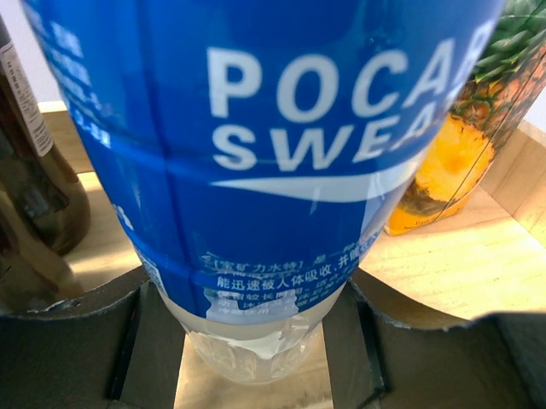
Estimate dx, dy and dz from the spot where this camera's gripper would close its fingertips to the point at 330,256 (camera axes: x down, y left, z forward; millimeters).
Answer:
(-8, -18, -81)

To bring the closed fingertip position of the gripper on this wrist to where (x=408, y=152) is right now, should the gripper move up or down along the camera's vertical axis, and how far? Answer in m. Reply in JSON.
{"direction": "up", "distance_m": 0.027}

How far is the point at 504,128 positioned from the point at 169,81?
0.18 metres

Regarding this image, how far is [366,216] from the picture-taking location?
2.52 inches

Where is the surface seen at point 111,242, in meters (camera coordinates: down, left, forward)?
(0.022, 0.098, 0.204)

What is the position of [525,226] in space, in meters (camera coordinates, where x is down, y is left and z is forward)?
(0.013, -0.174, 0.226)

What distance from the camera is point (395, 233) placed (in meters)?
0.22

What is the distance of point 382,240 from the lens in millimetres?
214

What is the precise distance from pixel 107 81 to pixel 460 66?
0.05m

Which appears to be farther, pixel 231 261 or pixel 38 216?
pixel 38 216

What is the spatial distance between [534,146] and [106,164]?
0.26 metres

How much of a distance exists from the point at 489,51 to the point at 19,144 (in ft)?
0.68

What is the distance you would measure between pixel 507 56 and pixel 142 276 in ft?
0.54

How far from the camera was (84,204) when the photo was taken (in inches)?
8.12

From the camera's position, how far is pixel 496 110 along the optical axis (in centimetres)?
15.4

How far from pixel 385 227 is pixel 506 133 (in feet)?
0.28

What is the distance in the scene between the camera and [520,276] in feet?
0.65

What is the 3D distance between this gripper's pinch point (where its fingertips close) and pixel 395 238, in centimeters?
10.9

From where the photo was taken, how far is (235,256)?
64 mm

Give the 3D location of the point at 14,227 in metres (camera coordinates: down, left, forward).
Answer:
(0.007, 0.093, 0.119)

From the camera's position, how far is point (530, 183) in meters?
0.22

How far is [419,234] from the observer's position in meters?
0.22

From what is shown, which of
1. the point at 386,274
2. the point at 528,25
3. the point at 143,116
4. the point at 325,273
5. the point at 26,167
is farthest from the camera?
the point at 386,274

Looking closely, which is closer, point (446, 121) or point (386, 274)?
point (446, 121)

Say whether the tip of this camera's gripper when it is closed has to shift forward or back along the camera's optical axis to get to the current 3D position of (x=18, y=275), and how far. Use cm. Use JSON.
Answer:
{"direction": "back", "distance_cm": 3.1}

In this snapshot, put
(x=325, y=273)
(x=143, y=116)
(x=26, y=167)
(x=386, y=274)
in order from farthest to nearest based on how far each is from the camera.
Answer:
1. (x=386, y=274)
2. (x=26, y=167)
3. (x=325, y=273)
4. (x=143, y=116)

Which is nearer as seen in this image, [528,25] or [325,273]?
[325,273]
